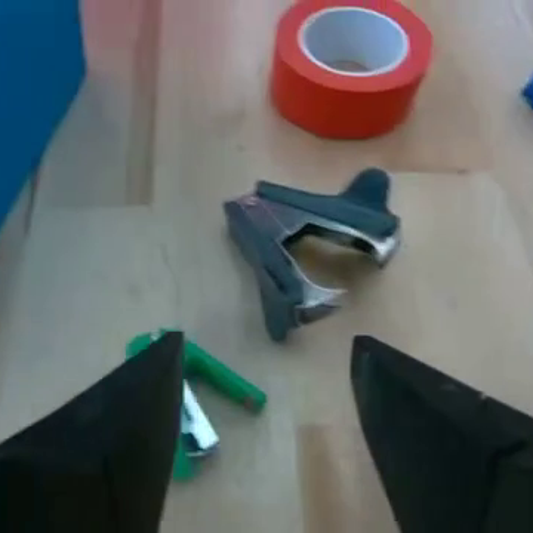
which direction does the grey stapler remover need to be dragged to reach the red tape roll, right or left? right
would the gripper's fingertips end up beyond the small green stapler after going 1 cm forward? nope
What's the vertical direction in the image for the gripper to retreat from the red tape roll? down
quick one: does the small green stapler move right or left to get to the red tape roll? right
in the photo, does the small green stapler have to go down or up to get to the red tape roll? up
